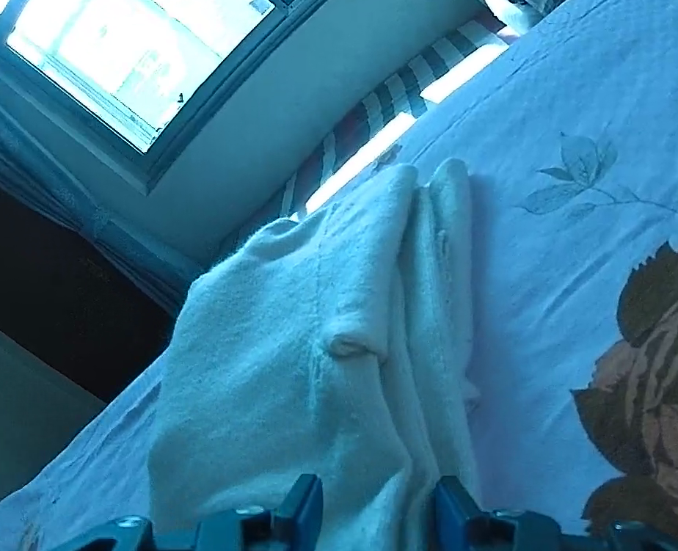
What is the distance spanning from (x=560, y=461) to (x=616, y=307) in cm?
5.5

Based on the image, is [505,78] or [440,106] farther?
[440,106]

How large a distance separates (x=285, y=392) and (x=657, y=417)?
0.124 metres

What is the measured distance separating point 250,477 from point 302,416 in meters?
0.031

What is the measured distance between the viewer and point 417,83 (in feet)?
5.074

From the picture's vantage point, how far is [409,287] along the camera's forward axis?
186mm

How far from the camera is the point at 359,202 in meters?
0.249

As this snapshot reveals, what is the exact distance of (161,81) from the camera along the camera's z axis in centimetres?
197.7

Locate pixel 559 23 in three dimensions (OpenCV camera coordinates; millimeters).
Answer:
(149, -184, 337)

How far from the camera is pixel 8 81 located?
180.0 cm

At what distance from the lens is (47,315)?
7.866 ft

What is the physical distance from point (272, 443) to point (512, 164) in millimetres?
184

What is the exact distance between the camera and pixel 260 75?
5.998 ft

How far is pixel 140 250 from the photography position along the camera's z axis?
2.038 metres

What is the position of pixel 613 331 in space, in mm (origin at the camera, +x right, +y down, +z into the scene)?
(86, 15, 156)

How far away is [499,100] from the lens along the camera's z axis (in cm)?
32.4

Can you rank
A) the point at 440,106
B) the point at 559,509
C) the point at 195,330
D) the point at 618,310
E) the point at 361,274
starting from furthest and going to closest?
the point at 440,106
the point at 195,330
the point at 361,274
the point at 618,310
the point at 559,509

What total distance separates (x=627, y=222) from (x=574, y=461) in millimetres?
93

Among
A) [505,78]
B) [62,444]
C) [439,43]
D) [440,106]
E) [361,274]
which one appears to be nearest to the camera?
[361,274]

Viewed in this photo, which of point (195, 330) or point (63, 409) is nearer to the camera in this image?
point (195, 330)

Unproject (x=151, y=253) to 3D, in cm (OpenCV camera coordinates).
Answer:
(-72.8, -10.1, 205.2)

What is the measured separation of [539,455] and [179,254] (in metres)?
2.123

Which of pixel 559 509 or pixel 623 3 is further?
pixel 623 3
